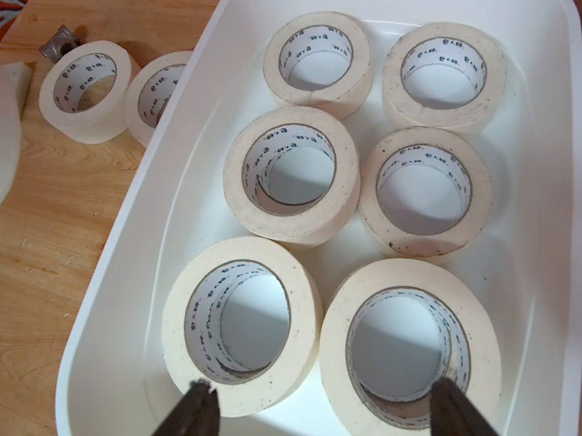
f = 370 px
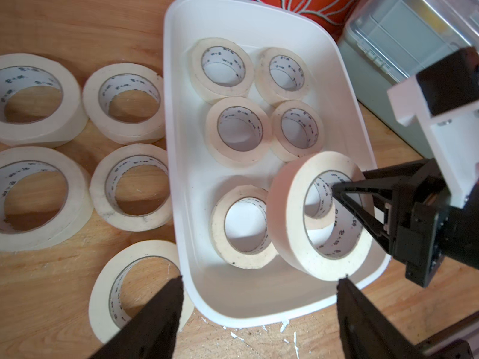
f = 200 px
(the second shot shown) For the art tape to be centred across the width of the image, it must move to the right.
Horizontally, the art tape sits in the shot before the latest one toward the left.
